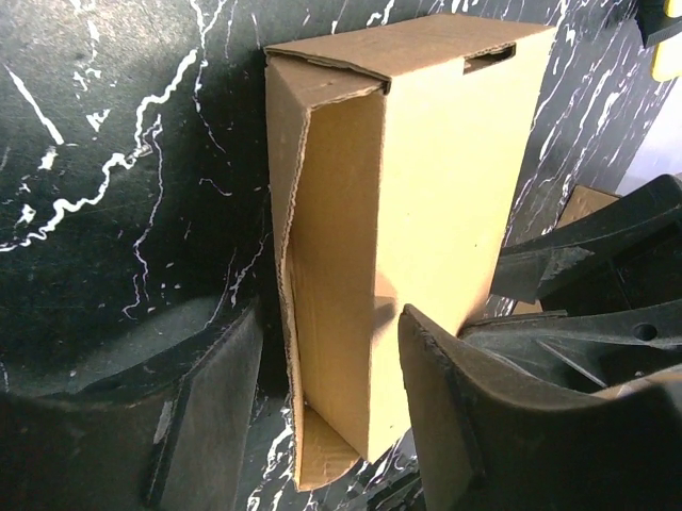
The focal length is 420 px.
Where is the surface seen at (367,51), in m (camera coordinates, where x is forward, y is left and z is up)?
(0.116, -0.009, 0.058)

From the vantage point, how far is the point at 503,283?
0.25 m

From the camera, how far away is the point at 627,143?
514mm

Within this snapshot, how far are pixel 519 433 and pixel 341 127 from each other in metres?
0.09

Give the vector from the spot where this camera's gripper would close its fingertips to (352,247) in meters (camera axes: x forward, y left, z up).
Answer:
(-0.018, -0.008, 0.022)

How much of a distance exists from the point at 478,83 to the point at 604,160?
0.44m

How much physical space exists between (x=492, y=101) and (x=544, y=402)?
10.3 centimetres

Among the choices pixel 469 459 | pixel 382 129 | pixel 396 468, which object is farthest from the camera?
pixel 396 468

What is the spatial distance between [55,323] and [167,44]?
3.30 inches

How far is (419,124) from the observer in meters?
0.11

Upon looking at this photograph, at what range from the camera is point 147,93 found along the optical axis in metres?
0.11

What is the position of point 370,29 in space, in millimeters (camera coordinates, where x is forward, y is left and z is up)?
(144, -13, 80)

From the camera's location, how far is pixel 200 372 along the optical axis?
0.272 ft

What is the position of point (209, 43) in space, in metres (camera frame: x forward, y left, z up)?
(0.116, 0.035, 0.060)

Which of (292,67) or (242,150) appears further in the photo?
(242,150)

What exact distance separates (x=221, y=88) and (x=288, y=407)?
0.544ft

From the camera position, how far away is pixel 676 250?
206 millimetres

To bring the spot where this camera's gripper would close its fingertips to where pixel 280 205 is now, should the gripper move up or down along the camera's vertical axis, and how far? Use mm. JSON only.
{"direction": "up", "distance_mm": 34}

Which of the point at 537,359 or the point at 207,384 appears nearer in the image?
the point at 207,384

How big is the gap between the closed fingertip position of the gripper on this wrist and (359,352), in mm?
22

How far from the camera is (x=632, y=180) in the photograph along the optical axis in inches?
23.93

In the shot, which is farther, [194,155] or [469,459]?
[194,155]

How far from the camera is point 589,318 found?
19.8 centimetres

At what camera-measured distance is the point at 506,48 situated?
0.13 meters

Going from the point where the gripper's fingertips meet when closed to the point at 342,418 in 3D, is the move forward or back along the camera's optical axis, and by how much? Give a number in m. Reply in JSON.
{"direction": "forward", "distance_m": 0.047}

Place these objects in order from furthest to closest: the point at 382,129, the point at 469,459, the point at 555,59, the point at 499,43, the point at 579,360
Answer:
the point at 555,59, the point at 579,360, the point at 499,43, the point at 382,129, the point at 469,459

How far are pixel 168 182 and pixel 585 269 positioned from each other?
0.23 meters
